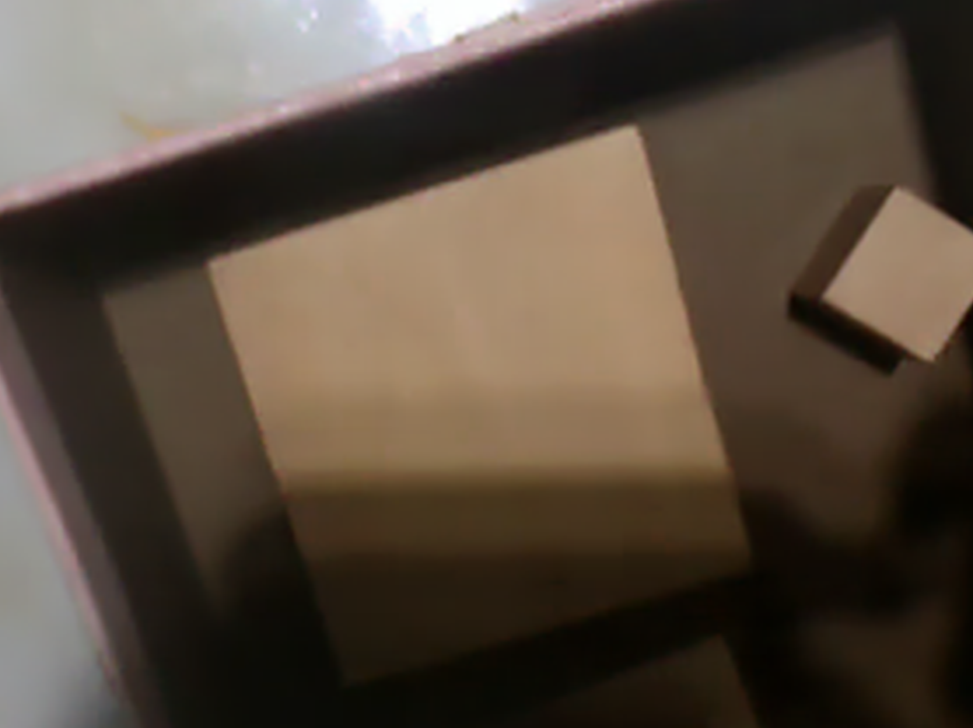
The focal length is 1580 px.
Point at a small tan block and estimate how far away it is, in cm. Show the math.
Pixel: (901, 267)
Edge pixels: (862, 329), (937, 211)
Apparent span = √((937 - 862)² + (329 - 211)²) = 140 px
True span ≈ 2.0 cm
Distance from the camera = focal length · true span / apparent span = 1580 · 2.0 / 140 = 22.6 cm
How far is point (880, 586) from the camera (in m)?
0.279
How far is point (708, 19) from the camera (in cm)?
22.3
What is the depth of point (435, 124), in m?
0.229
